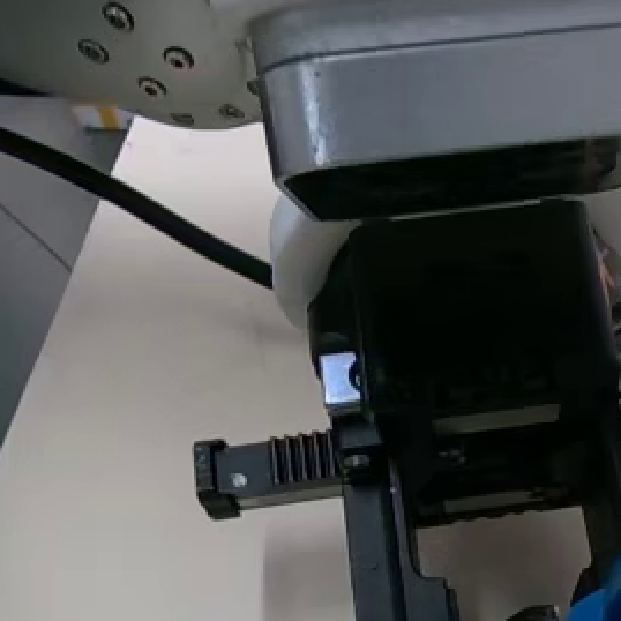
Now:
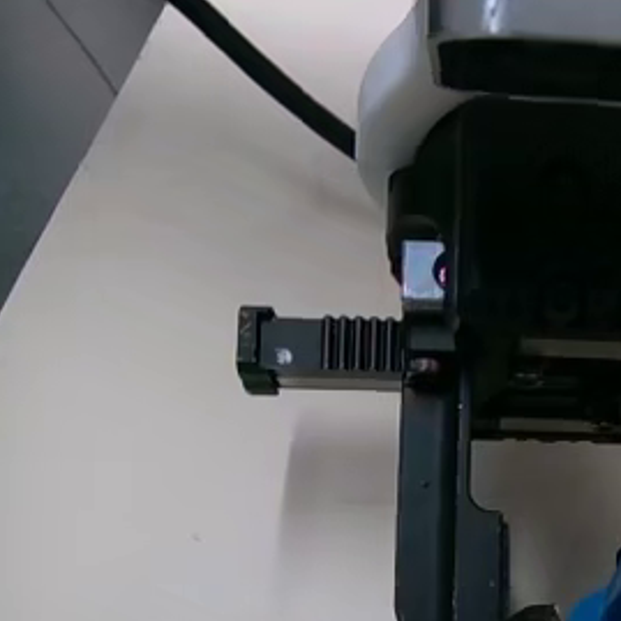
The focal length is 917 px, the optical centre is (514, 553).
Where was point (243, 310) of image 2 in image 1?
[197, 445]
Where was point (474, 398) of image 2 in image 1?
[406, 482]
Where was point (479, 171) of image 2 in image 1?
[361, 286]
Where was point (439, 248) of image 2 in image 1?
[351, 356]
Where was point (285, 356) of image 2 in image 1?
[239, 480]
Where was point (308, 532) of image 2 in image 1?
out of view
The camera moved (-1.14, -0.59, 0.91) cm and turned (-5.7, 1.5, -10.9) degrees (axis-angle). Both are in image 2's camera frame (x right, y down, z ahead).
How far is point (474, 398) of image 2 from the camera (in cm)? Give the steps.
Match in image 1: (406, 482)
Lens distortion: small
With the camera's turn undone = (406, 482) rotated by (5.7, -1.5, 10.9) degrees = (404, 367)
Shift in x = 404 - 474 = -70 px
Pixels from centre = 404 - 514 = -110 px
Depth = (focal length · move right - pixels from centre · move ahead) / shift = (917 · (-1.14) - (-110) · 0.91) / (-70) = (-1045.38 - (-100.1)) / (-70) = -945.28 / (-70) = 13.5 cm
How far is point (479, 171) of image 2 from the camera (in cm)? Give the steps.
Match in image 1: (361, 286)
Lens distortion: small
With the camera's turn undone = (361, 286) rotated by (5.7, -1.5, 10.9) degrees = (395, 155)
Shift in x = 395 - 479 = -84 px
Pixels from centre = 395 - 514 = -119 px
Depth = (focal length · move right - pixels from centre · move ahead) / shift = (917 · (-1.14) - (-119) · 0.91) / (-84) = (-1045.38 - (-108.29)) / (-84) = -937.09 / (-84) = 11.2 cm
